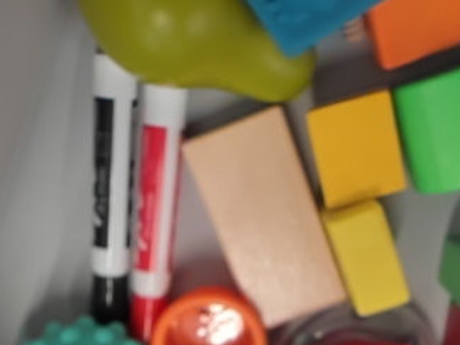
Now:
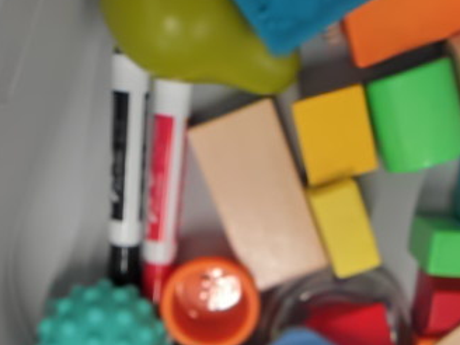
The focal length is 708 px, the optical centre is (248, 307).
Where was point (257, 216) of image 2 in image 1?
[264, 243]
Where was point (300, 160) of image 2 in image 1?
[315, 178]
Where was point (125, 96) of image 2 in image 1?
[109, 103]
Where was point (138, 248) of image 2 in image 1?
[125, 280]
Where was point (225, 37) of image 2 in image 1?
[226, 33]
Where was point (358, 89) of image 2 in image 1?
[384, 95]
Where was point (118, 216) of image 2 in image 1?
[102, 243]
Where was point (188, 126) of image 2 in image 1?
[183, 139]
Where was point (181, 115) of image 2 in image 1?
[175, 126]
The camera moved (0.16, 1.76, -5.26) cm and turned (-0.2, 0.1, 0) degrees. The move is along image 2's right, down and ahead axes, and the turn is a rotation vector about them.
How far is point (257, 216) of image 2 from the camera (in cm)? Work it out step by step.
Match in image 1: (264, 243)
Lens distortion: small
Corrected for the turn = (264, 243) rotated by (0.2, -0.1, 0) degrees = (263, 241)
Shift in y = 241 - 216 = 25 px
Pixels from centre = 241 - 307 = -66 px
Depth = (focal length · move down - pixels from centre · move ahead) / shift = (708 · 1.76 - (-66) · (-5.26)) / 25 = (1246.08 - 347.16) / 25 = 898.92 / 25 = 36.0 cm
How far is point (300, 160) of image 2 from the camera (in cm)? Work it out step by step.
Match in image 1: (315, 178)
Lens distortion: small
Corrected for the turn = (315, 178) rotated by (0.2, -0.1, 0) degrees = (314, 175)
Shift in y = 175 - 160 = 15 px
Pixels from centre = 175 - 307 = -132 px
Depth = (focal length · move down - pixels from centre · move ahead) / shift = (708 · 1.76 - (-132) · (-5.26)) / 15 = (1246.08 - 694.32) / 15 = 551.76 / 15 = 36.8 cm
